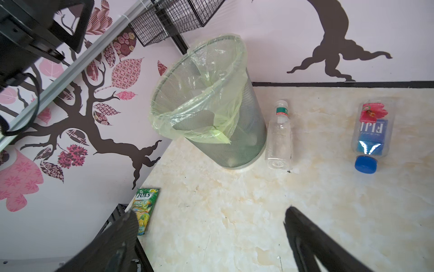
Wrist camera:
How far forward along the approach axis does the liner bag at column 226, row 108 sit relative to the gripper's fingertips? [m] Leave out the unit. 0.209
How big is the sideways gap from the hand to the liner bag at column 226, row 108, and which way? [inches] 1.3 to the right
